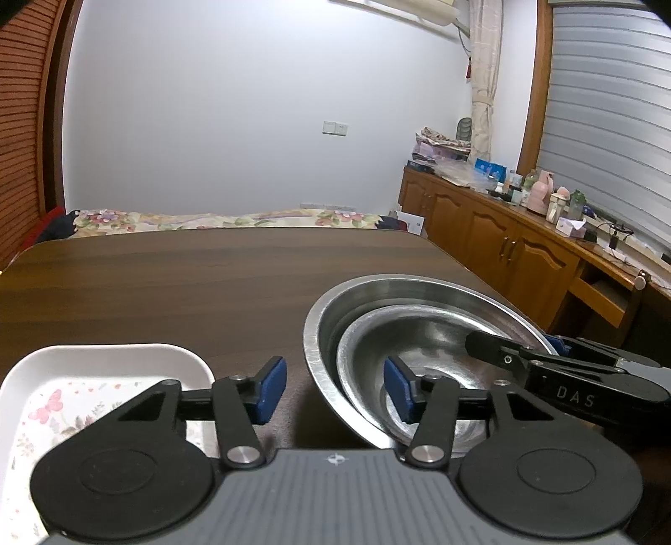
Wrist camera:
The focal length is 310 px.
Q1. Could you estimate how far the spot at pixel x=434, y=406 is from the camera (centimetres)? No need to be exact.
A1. It's roughly 8 centimetres from the lens.

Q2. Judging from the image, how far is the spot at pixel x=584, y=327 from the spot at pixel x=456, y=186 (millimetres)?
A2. Somewhere around 1077 millimetres.

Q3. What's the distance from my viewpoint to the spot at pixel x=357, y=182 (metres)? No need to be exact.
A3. That's 2.20 metres.

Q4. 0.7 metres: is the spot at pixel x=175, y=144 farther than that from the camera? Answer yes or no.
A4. Yes

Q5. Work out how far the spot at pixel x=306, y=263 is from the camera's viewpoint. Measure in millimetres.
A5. Approximately 378 millimetres.

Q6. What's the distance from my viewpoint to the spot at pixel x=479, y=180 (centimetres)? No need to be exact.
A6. The spot at pixel x=479, y=180 sits about 164 centimetres away.

